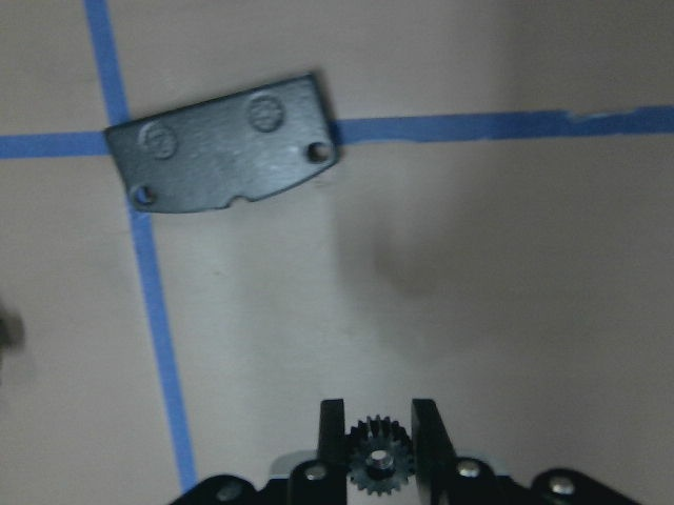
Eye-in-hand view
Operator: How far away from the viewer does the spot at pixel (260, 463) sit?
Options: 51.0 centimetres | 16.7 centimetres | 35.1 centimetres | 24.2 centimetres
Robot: 24.2 centimetres
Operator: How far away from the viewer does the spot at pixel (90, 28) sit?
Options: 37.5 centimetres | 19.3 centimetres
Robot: 19.3 centimetres
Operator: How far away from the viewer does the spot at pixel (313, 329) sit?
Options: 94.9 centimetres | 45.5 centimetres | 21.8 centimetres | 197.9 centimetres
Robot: 21.8 centimetres
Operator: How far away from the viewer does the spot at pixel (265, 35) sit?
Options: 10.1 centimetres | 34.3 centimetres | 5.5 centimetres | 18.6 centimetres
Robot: 18.6 centimetres
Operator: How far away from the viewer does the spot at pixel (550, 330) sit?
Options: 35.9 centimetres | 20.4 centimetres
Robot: 20.4 centimetres
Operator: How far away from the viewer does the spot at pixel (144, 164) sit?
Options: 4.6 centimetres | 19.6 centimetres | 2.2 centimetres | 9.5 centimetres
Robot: 19.6 centimetres
